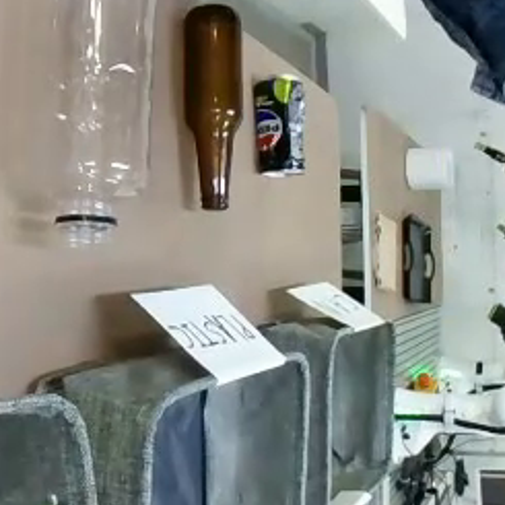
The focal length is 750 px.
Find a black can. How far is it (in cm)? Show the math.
Location: (279, 97)
Opposite edges: (279, 77), (279, 176)
Size in pixels = 176 − 77 = 99 px
Physical size ≈ 11.4 cm
Distance = focal length × physical size ÷ size in pixels = 750 × 11.4 ÷ 99 = 86.4 cm
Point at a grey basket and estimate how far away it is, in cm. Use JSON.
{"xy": [1, 468], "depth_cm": 42.5}
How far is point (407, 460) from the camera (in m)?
2.328
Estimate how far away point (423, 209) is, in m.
2.610
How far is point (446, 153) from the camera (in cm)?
241.2
